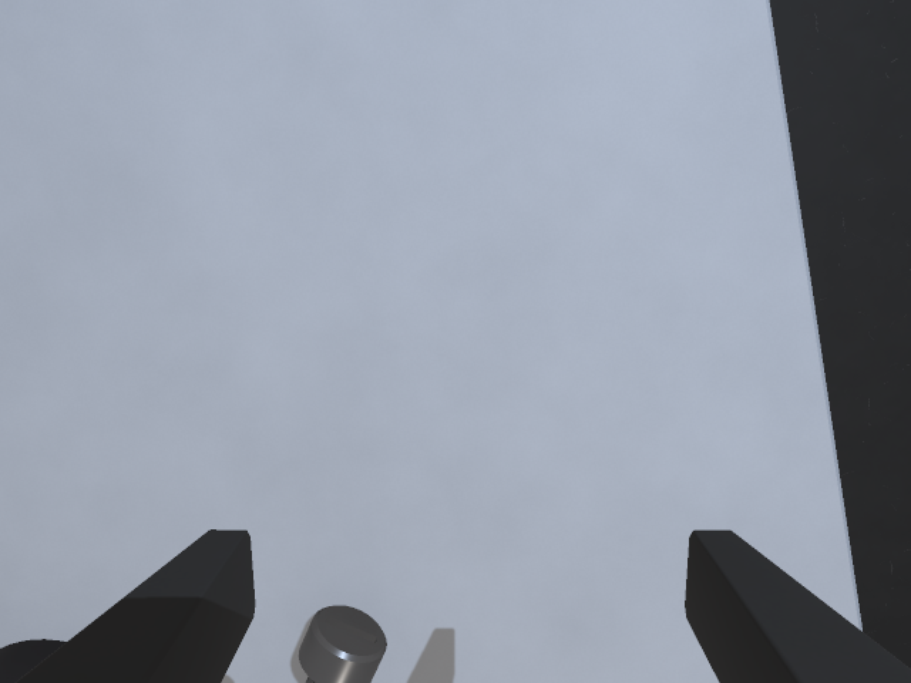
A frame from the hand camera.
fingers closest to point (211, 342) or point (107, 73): Point (211, 342).
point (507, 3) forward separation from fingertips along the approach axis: 14 centimetres.
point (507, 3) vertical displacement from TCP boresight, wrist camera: Up 13 centimetres.
